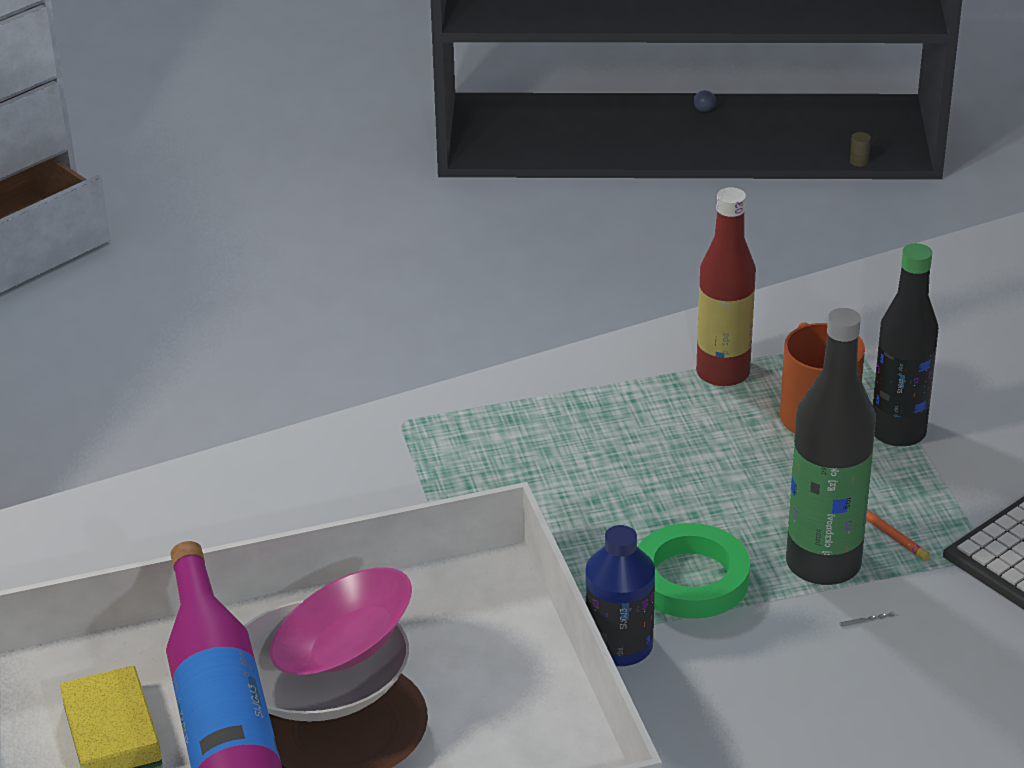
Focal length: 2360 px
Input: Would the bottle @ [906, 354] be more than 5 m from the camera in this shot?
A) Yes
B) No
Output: B
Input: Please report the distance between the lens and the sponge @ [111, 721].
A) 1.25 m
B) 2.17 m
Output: B
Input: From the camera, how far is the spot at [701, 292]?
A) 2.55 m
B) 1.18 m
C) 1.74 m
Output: A
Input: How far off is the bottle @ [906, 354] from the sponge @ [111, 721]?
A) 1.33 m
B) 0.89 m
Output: B
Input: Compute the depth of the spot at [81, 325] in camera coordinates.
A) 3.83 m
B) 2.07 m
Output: A
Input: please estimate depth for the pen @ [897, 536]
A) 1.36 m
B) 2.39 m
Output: B
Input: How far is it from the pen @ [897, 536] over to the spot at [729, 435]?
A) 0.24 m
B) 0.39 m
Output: A
